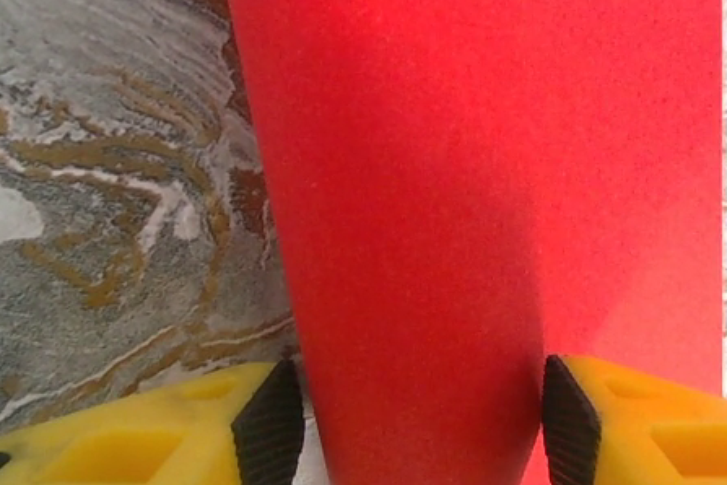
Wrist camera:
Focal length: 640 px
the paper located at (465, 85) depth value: 9 centimeters
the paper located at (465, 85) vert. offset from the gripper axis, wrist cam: up 4 centimeters
